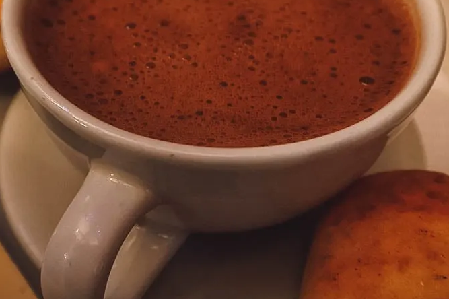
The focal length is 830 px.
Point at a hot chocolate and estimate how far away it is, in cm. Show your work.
Position in the image: (222, 34)
Edge pixels: (28, 23), (416, 43)
Span in the image = sqrt((416 - 28)^2 + (43 - 23)^2) = 389 px
Actual span ≈ 10.7 cm
Depth = focal length * actual span / span in the image = 830 * 10.7 / 389 = 22.8 cm
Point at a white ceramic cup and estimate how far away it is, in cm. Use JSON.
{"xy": [190, 168], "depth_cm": 17.6}
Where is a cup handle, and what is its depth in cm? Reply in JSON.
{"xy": [101, 251], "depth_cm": 17.2}
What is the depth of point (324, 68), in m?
0.221
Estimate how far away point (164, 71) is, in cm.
21.6
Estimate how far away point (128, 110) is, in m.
0.206
